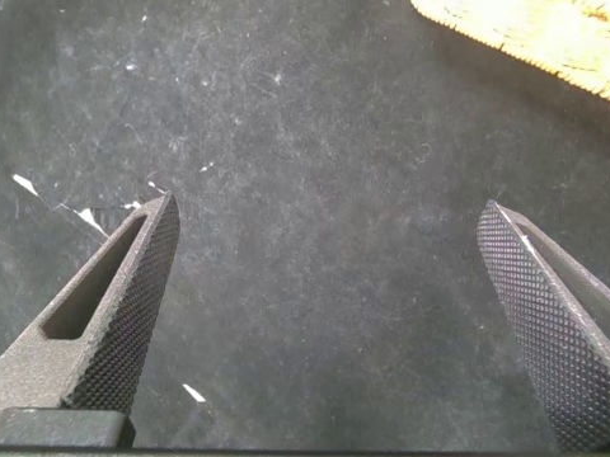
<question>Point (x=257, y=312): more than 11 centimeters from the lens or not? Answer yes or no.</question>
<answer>yes</answer>
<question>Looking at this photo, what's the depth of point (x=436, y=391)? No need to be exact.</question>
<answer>about 22 centimeters</answer>
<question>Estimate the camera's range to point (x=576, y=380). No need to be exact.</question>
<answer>about 8 centimeters</answer>
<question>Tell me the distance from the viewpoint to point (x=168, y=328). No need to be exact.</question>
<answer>about 27 centimeters</answer>
